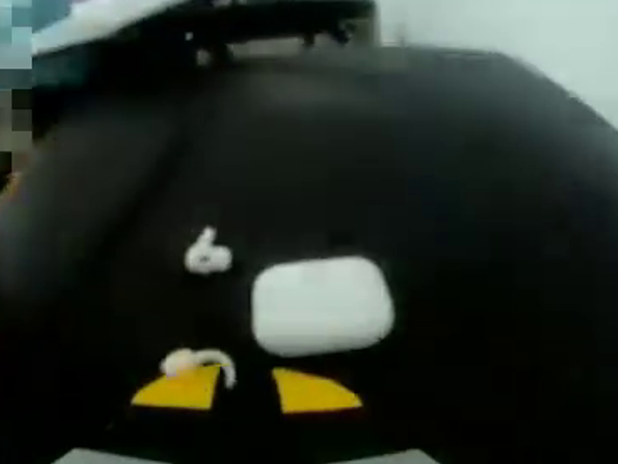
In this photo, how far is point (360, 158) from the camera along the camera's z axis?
259 mm

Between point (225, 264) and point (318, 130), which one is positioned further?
point (318, 130)

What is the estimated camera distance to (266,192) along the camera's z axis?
9.15 inches

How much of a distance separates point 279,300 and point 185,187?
0.432ft

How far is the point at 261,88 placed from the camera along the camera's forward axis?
0.377 meters

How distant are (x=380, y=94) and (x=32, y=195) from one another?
0.356 metres

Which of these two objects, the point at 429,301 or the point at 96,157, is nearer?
the point at 429,301

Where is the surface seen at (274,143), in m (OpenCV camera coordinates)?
(-0.027, -0.071, 0.280)

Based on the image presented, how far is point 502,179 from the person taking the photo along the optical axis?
0.236 meters

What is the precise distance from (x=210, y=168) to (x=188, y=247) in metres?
0.084

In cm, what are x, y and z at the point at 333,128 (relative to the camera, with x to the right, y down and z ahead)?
(2.2, -8.7, 29.5)

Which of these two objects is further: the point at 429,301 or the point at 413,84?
the point at 413,84

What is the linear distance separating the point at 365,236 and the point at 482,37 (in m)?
0.613

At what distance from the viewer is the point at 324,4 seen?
1024mm

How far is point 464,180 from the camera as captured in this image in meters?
0.235

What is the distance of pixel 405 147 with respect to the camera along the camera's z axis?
0.269m

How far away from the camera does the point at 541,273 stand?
0.564 ft
